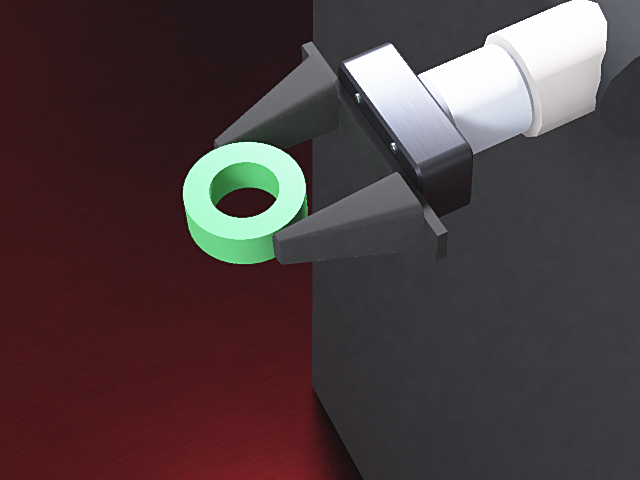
1. Which has more distance from the camera: pixel (402, 204) or pixel (78, 170)?
[1] pixel (402, 204) [2] pixel (78, 170)
2
2. Pixel (415, 154) from pixel (369, 269), distance?
[1] 31 centimeters [2] 84 centimeters [3] 51 centimeters [4] 19 centimeters
2
3. Let me know how far beyond pixel (292, 237) pixel (356, 478) sits along the viewing direction.
[1] 233 centimeters [2] 60 centimeters [3] 118 centimeters
3
4. More than 100 centimeters between the camera and pixel (415, 154)?
[1] Yes [2] No
2
5. depth of pixel (369, 269)
[1] 157 centimeters [2] 275 centimeters
1
